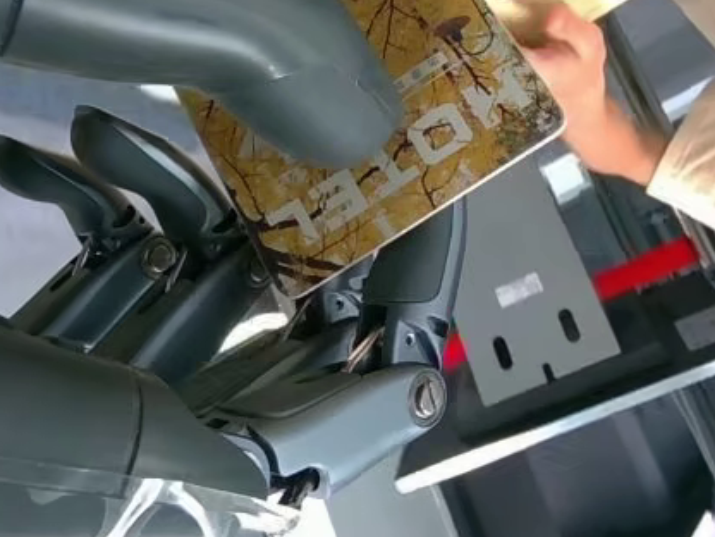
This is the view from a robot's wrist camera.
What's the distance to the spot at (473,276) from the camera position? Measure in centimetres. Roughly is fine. It's about 110 centimetres away.
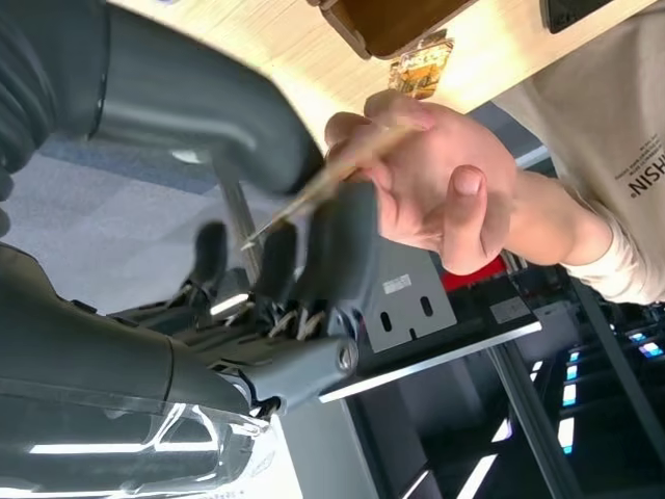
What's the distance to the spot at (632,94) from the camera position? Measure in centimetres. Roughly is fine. It's about 71 centimetres away.
